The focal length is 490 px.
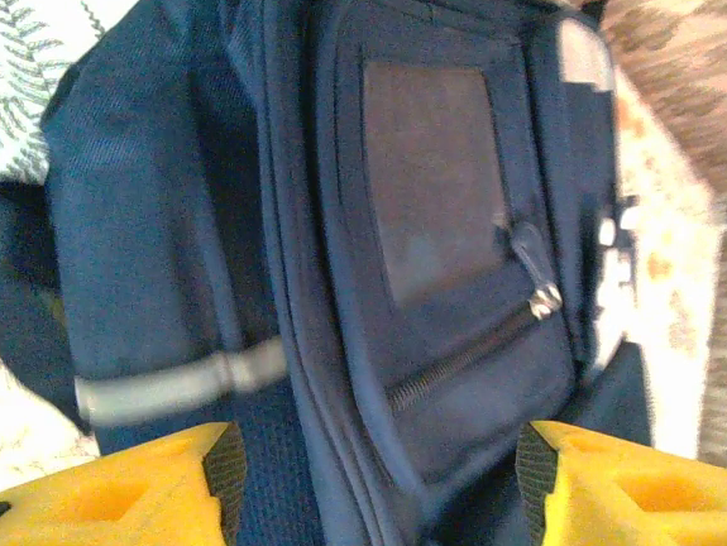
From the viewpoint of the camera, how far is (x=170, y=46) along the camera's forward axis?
149 mm

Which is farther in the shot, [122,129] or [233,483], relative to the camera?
[122,129]

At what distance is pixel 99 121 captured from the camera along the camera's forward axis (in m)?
0.144

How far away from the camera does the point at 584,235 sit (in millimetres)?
261

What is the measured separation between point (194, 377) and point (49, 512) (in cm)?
8.7

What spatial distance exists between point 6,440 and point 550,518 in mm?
209

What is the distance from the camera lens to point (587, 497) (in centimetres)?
6.5

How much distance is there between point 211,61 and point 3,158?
0.106 metres

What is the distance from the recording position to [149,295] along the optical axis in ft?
0.479

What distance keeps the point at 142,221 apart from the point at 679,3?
546 mm

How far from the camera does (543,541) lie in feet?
0.270

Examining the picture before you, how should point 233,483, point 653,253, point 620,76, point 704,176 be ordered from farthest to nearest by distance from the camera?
point 704,176 > point 653,253 > point 620,76 > point 233,483

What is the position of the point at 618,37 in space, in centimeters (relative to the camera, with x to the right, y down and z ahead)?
(27.7, -25.6, 52.1)

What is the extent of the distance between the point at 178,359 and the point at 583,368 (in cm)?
21.1

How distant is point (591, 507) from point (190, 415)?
0.118 meters

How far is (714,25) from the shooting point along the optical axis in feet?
1.561

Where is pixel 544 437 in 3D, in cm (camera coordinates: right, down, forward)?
(3.0, 2.7, 8.0)

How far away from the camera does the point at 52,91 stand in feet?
0.669

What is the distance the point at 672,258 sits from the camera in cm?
60.3

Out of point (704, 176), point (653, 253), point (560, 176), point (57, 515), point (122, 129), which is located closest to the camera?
point (57, 515)

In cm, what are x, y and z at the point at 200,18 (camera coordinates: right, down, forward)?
(-5.0, -7.8, 14.9)

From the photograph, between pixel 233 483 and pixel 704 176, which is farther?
pixel 704 176

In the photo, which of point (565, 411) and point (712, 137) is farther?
point (712, 137)
